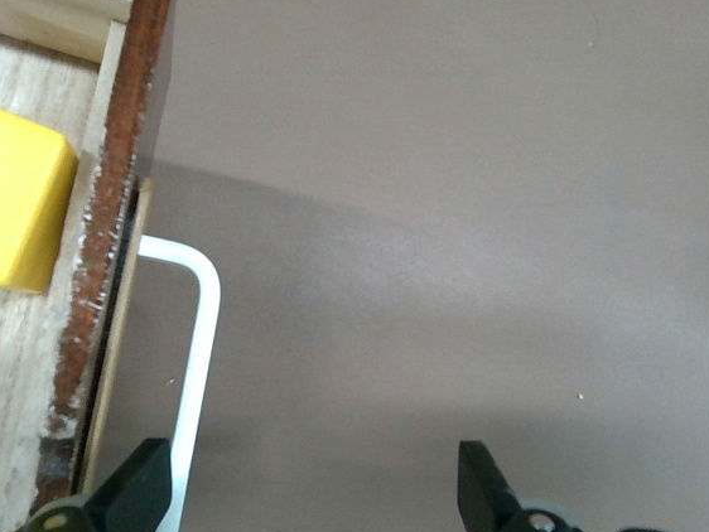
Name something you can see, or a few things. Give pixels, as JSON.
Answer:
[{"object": "thin rounded rod", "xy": [196, 351]}]

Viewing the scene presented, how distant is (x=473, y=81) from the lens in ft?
1.290

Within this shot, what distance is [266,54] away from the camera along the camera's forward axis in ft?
1.118

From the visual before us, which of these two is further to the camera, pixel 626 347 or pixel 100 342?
pixel 626 347

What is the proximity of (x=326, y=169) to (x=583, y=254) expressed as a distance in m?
0.228

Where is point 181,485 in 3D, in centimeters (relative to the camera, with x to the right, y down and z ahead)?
(-10.4, 13.1, 28.4)

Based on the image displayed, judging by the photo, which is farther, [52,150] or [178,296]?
[178,296]

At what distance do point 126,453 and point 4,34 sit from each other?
0.736ft

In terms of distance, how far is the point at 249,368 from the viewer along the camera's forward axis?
1.031 ft

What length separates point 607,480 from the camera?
394 millimetres

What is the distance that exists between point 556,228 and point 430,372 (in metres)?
0.162

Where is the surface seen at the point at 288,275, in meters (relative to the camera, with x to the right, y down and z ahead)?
(-0.045, 0.007, 0.329)

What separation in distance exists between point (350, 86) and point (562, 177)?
192 mm

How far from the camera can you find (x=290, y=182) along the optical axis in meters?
0.337

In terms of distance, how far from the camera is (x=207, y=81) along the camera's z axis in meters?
0.326

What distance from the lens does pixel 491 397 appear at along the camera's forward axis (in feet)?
1.208

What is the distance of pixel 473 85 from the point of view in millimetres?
393
